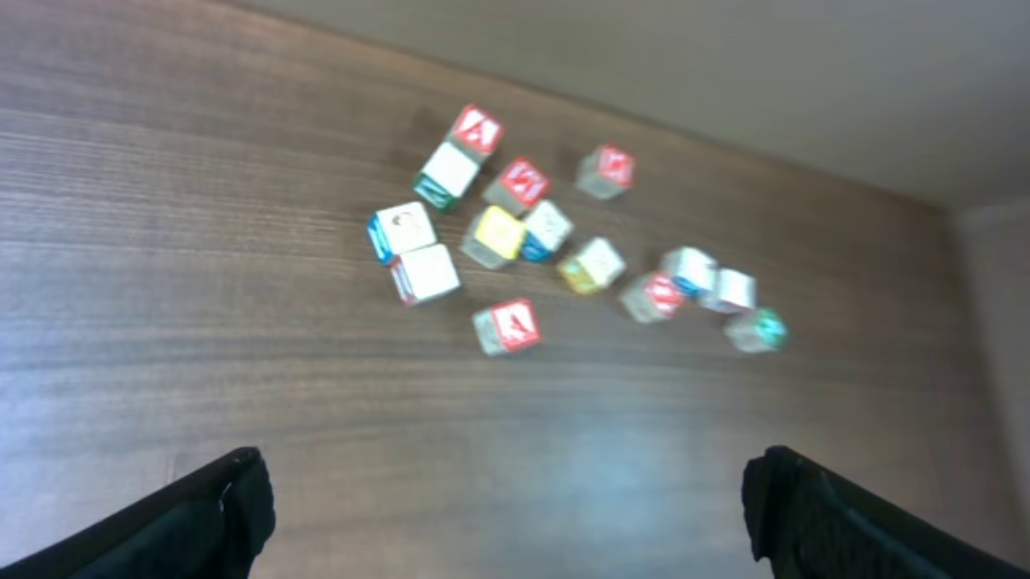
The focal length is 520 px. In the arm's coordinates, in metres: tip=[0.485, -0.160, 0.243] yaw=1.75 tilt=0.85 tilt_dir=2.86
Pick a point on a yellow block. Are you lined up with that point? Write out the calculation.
Yellow block: pixel (502, 230)
Going straight down, the gripper lands at: (322, 450)
Offset right in the image ≈ 0.099 m
Offset up in the image ≈ 0.148 m
Image right, in the arm's axes = (cos(yaw), sin(yaw)) = (cos(1.75), sin(1.75)) = (-0.178, 0.984)
Image up, in the arm's axes = (-sin(yaw), cos(yaw)) = (-0.984, -0.178)
Move = offset right × image right + offset up × image up = 0.099 × (-0.178, 0.984) + 0.148 × (-0.984, -0.178) = (-0.163, 0.071) m
New position = tip + move = (0.485, -0.160) + (-0.163, 0.071) = (0.322, -0.089) m
Distance to move = √((-0.163)² + 0.071²) = 0.178 m
Lined up (within 0.02 m)? 0.178 ≥ 0.02, so no
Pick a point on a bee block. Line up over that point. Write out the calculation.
Bee block: pixel (506, 324)
Going straight down, the gripper lands at: (322, 450)
Offset right in the image ≈ 0.103 m
Offset up in the image ≈ 0.083 m
Image right, in the arm's axes = (cos(yaw), sin(yaw)) = (cos(1.75), sin(1.75)) = (-0.178, 0.984)
Image up, in the arm's axes = (-sin(yaw), cos(yaw)) = (-0.984, -0.178)
Move = offset right × image right + offset up × image up = 0.103 × (-0.178, 0.984) + 0.083 × (-0.984, -0.178) = (-0.100, 0.087) m
New position = tip + move = (0.485, -0.160) + (-0.100, 0.087) = (0.385, -0.073) m
Distance to move = √((-0.100)² + 0.087²) = 0.133 m
Lined up to begin with (within 0.02 m)? 0.133 ≥ 0.02, so no
